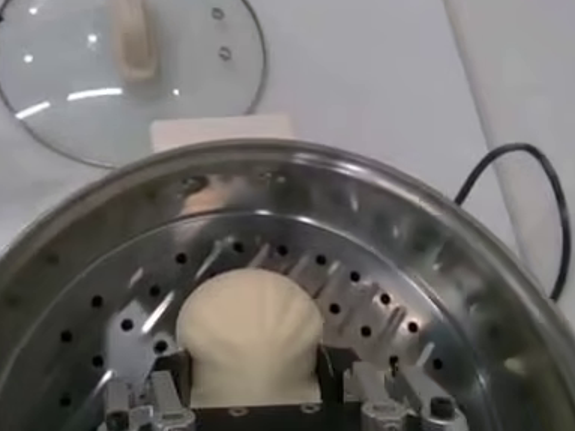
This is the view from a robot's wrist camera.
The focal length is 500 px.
Roughly how far is the point at (230, 254) from the steamer near (18, 338) in the actual scene (cm)? Just the number.
12.6
How far is the steamer near (18, 338) from where the picture was taken (cm)? Just the number.
23.9
How far does the point at (107, 188) lie from the point of view of this shot (cm)? Just the number.
22.5
Can you measure the point at (371, 176) to the point at (521, 388) (cm)? Just the number.
13.2
